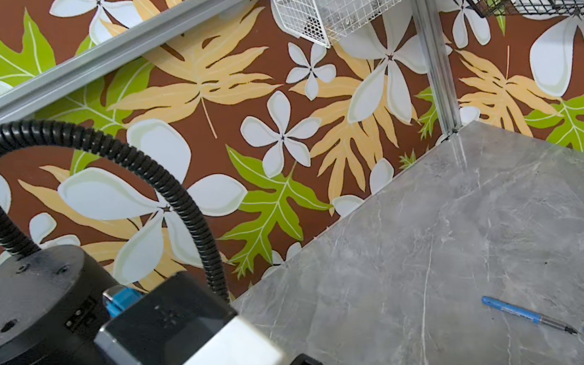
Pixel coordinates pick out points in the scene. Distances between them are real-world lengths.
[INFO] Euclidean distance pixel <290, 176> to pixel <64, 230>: 0.361 m
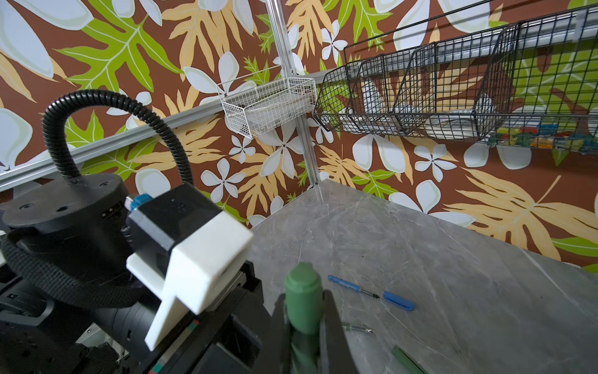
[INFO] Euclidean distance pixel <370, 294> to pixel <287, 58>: 0.723 m
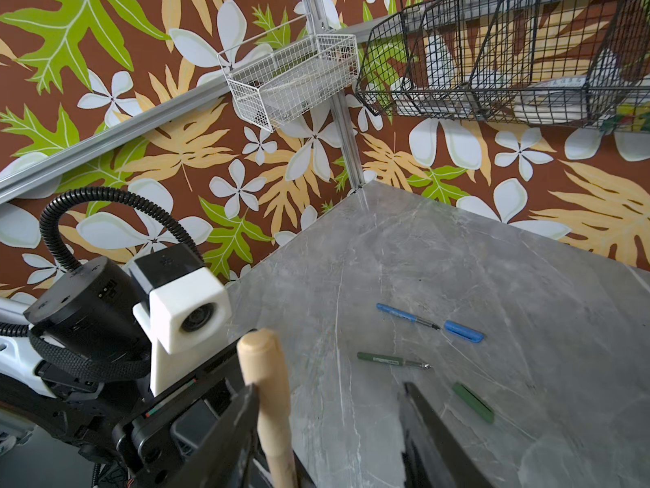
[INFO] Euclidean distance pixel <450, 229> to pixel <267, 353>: 0.628 m
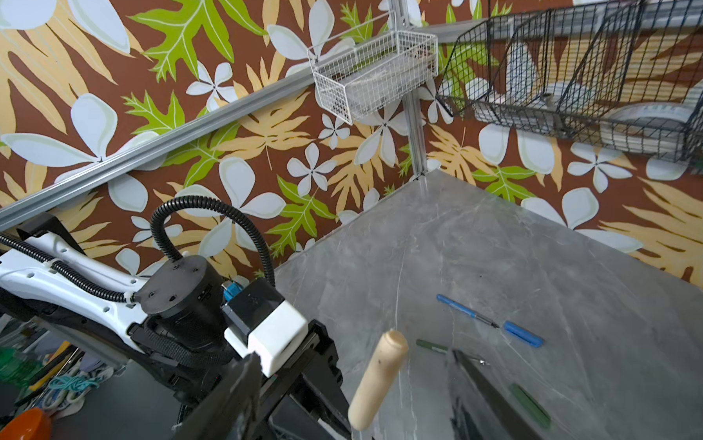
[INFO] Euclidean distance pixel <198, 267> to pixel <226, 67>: 0.492 m
